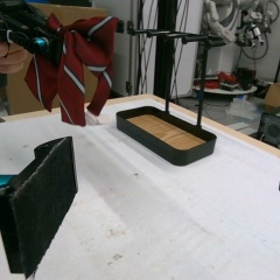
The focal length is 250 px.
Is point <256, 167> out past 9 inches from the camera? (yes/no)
yes
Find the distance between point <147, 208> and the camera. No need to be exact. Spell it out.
twelve inches
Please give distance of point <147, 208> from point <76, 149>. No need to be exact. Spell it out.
seven inches
